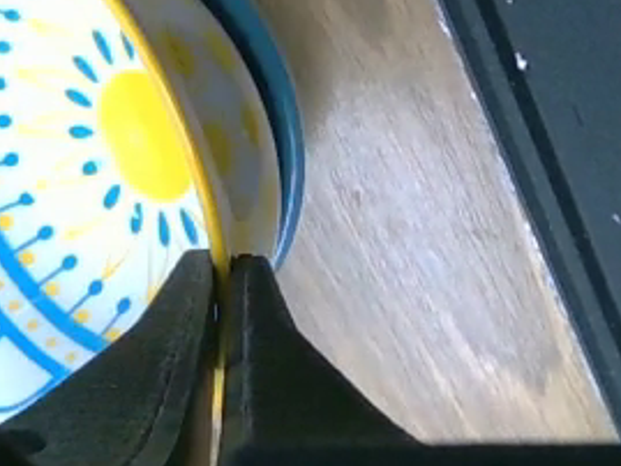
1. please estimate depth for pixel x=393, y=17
21.7 cm
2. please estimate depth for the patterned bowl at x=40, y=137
20.5 cm
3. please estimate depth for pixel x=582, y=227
23.5 cm
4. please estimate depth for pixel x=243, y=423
8.1 cm
